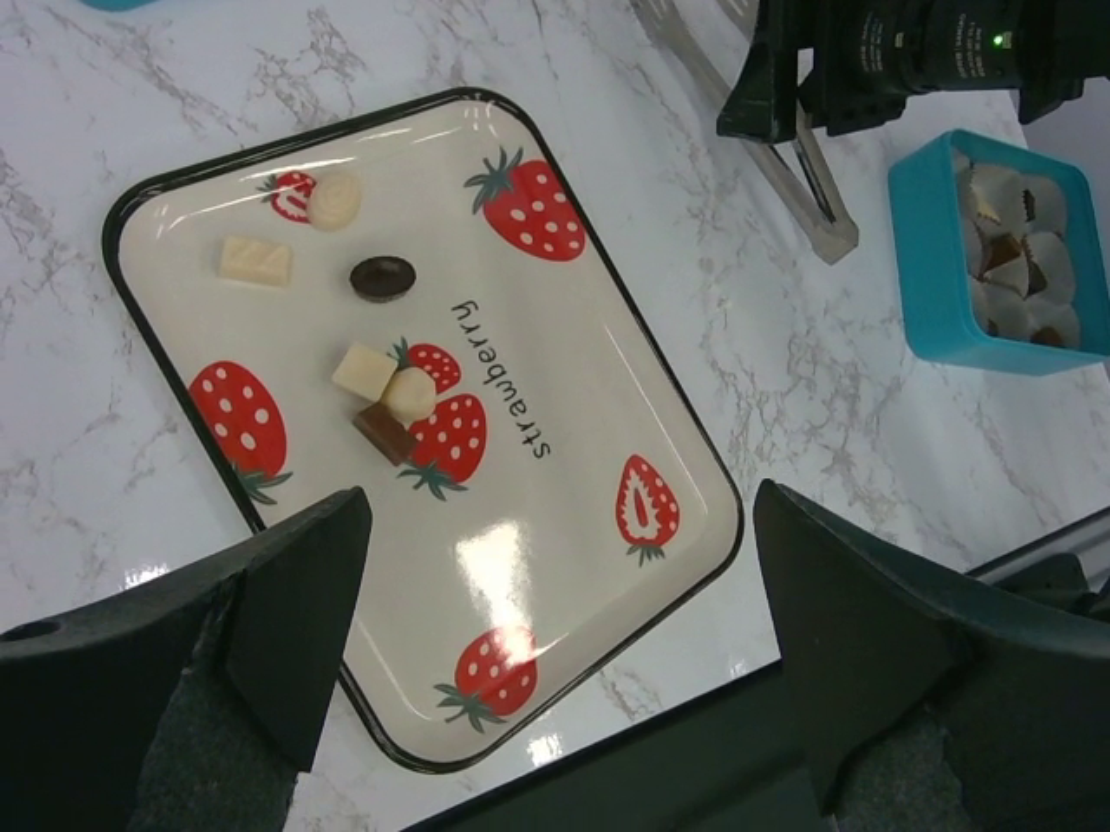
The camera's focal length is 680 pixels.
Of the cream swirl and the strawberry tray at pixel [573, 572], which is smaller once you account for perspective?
the cream swirl

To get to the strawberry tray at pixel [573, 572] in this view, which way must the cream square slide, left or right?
right

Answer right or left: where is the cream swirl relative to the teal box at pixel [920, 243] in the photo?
left

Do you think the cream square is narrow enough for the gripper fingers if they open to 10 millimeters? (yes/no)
no

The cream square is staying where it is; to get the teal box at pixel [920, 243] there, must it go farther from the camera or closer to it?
closer

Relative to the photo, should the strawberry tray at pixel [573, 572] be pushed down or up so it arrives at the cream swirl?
up

